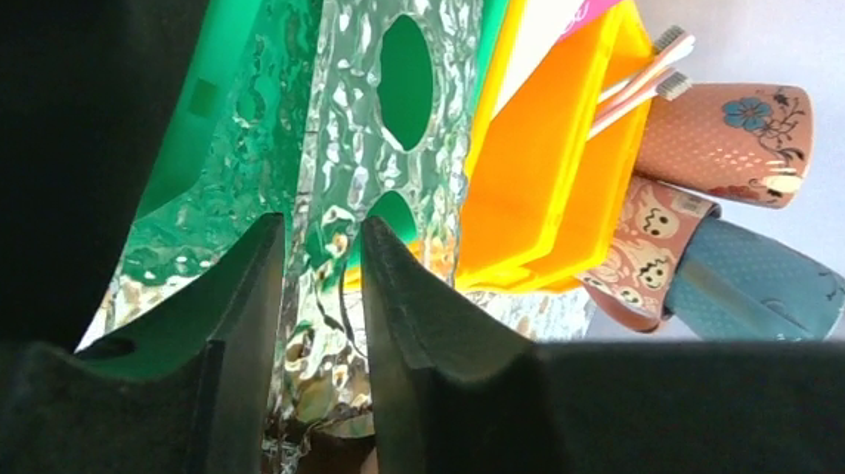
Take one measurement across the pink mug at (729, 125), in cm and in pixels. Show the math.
True size ≈ 7.4 cm
Opposite edges: (716, 195), (737, 84)
Size in the image = sqrt((737 - 716)^2 + (195 - 84)^2) = 113 px
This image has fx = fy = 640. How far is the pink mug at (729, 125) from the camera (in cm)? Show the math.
Depth = focal length * true size / size in the image = 640 * 7.4 / 113 = 41.9 cm
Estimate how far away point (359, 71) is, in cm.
14.2
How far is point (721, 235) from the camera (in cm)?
39.9
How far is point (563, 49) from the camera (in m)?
0.32
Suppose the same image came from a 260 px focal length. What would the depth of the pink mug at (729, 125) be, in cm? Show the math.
Depth = focal length * true size / size in the image = 260 * 7.4 / 113 = 17.0 cm
